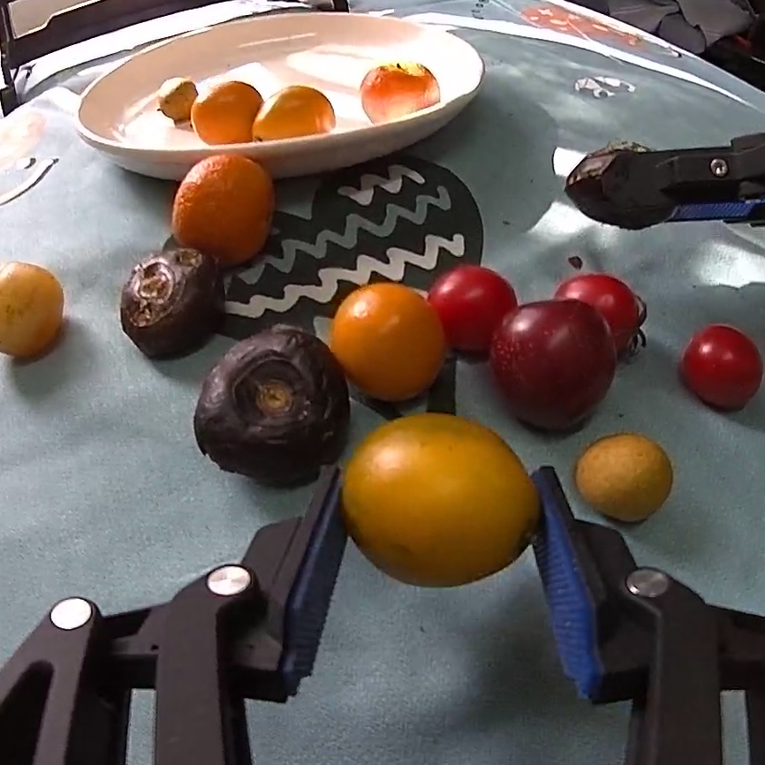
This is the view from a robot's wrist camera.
**In a depth visualization where nearer surfaces are drawn brighter, which would appear darker, the red-orange persimmon or the yellow-orange oval fruit @ (437, 496)?**
the red-orange persimmon

**Panning a tight window horizontally from the red-orange persimmon toward the dark red plum: is that a pan to the left or right?**
right

**After applying np.flipud to the image, which would appear higher, the dark red plum or the red-orange persimmon?**
the dark red plum

**If the camera turned toward the dark red plum and badly overshot, from which edge of the view would the dark red plum leave, right or left?**
left

**Suppose the dark red plum and the yellow-orange oval fruit @ (437, 496) were aligned directly in front of the lens, one behind the other. Which would hide the other, the dark red plum or the yellow-orange oval fruit @ (437, 496)?**
the yellow-orange oval fruit

**If pixel rows were numbered from the bottom of the photo upward, which of the dark red plum or the red-orange persimmon would sit on a higher-numbered row?**
the red-orange persimmon

